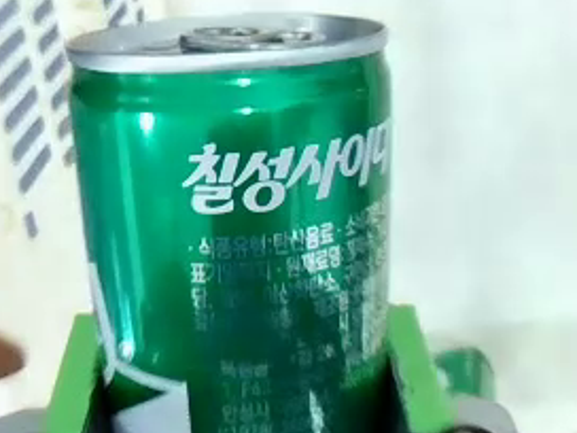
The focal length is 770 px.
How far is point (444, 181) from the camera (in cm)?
37.1
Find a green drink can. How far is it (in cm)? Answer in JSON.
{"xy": [234, 134], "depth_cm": 10.0}
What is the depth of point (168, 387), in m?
0.112
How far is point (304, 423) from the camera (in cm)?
11.2
